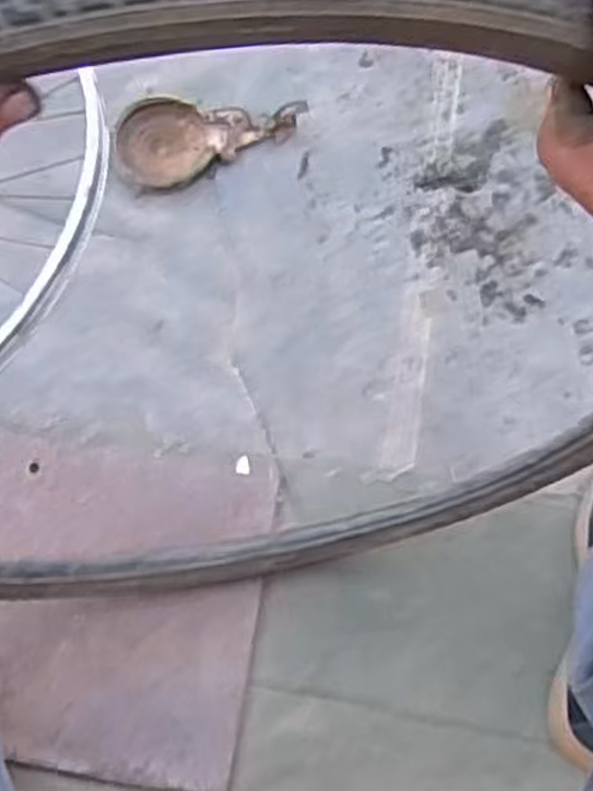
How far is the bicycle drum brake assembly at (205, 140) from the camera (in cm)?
97.2
